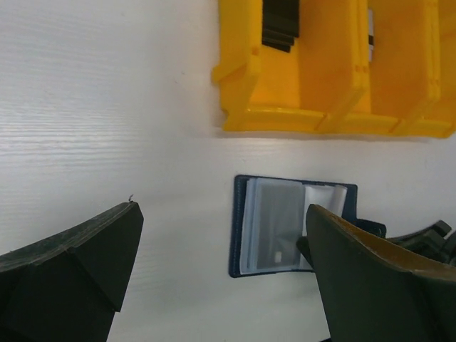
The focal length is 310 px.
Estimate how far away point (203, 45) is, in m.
0.296
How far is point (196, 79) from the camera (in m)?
0.293
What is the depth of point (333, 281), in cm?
10.8
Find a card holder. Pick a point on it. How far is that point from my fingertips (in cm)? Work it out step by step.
Where the fingertips would meet: at (222, 209), depth ≈ 14.9 cm
Card holder: at (273, 199), depth ≈ 33.1 cm
Forward = object depth - fingertip depth = 33.1 - 14.9 = 18.2 cm
Right of the fingertips ≈ 4.8 cm
Down from the fingertips ≈ 1.0 cm
Distance = √(forward² + right² + down²) = √(18.2² + 4.8² + 1.0²) = 18.8 cm
